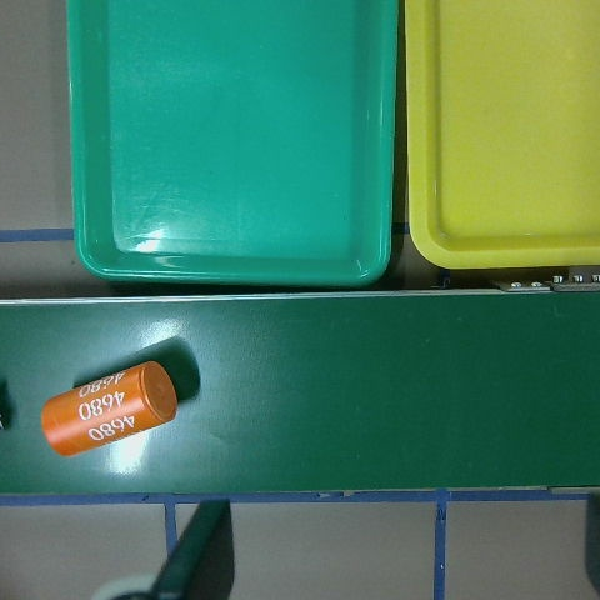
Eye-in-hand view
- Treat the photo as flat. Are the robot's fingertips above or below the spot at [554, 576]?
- above
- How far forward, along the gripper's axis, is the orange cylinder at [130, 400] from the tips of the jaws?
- 24.1 cm
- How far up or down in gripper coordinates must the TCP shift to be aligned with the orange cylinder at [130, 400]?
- 3.9 cm down
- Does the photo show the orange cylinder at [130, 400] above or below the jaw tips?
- above
